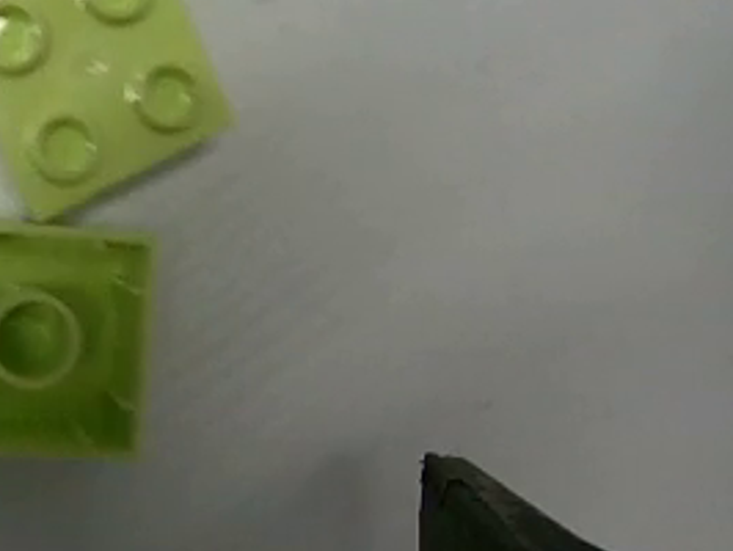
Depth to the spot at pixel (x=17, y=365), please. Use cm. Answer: About 14.3 cm.
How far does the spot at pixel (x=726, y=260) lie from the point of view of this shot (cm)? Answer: About 21.2 cm.
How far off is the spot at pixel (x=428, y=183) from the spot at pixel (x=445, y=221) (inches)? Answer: About 0.3 in.
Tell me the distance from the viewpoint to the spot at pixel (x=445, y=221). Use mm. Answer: About 189 mm.
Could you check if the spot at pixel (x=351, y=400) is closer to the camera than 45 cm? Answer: Yes.
